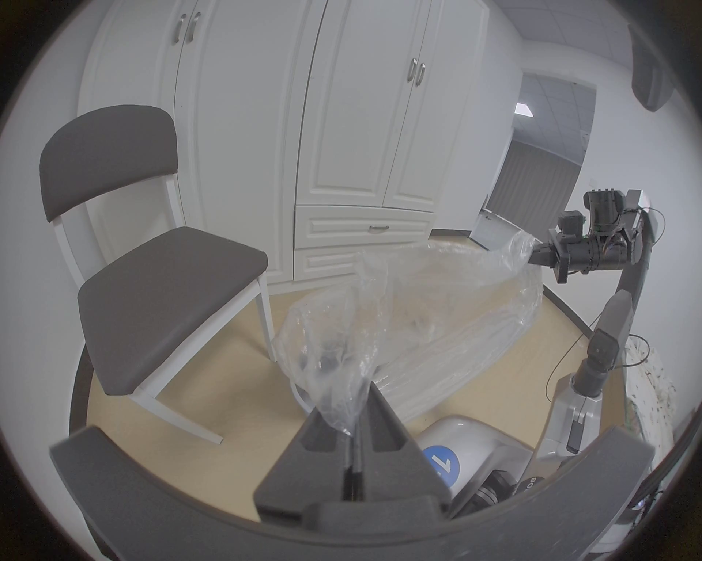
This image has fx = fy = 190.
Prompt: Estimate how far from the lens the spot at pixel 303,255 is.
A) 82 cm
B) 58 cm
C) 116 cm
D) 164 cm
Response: A

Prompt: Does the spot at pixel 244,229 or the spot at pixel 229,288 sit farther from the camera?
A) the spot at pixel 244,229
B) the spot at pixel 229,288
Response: A

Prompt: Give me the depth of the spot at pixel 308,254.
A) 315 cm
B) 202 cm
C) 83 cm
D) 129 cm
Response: C

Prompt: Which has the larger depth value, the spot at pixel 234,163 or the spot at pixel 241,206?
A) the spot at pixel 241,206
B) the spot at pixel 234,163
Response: A

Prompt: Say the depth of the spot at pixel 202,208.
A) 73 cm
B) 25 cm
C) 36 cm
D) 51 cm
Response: D

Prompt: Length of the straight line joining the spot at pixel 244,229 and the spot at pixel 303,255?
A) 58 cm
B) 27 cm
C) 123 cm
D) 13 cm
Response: B

